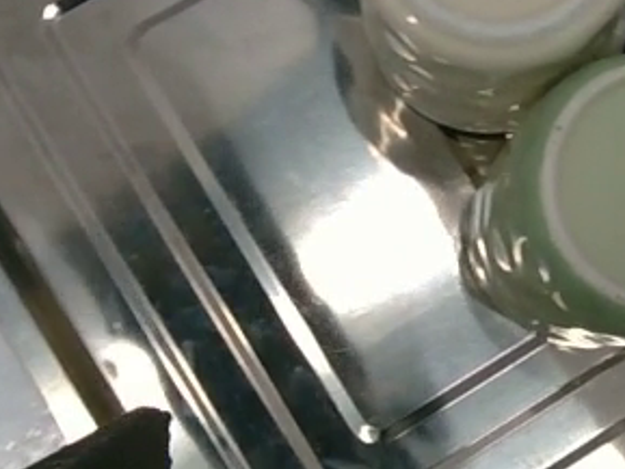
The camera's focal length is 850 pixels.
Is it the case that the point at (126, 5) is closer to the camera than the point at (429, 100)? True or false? False.
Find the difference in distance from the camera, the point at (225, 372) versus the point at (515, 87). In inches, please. Something like 2.4 in.
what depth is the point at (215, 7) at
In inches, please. Maybe 13.2 in.
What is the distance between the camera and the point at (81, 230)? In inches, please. 12.8 in or so.
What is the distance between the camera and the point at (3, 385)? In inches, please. Estimated at 12.6 in.
